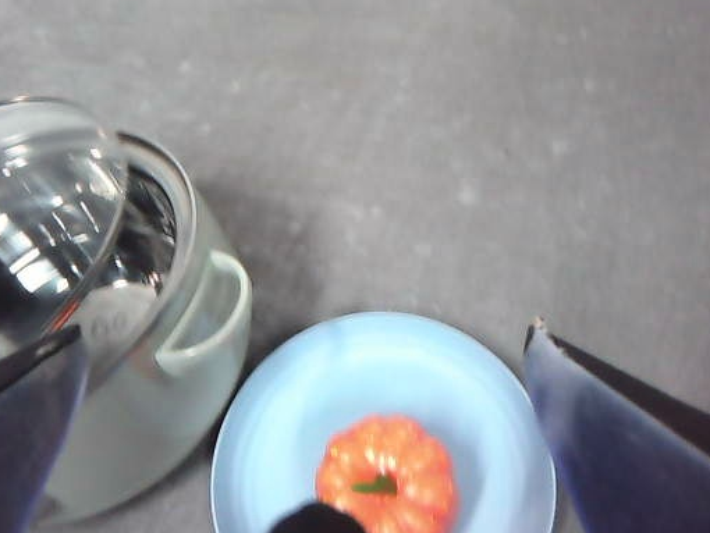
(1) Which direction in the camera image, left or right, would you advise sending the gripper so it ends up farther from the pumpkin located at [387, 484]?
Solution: left
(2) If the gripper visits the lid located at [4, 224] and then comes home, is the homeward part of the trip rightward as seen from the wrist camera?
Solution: yes
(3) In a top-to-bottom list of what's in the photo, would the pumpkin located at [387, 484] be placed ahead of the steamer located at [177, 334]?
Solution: no
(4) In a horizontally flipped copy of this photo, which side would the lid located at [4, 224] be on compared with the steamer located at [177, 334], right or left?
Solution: right
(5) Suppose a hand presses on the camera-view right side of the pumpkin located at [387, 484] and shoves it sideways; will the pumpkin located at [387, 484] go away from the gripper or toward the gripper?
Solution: toward the gripper
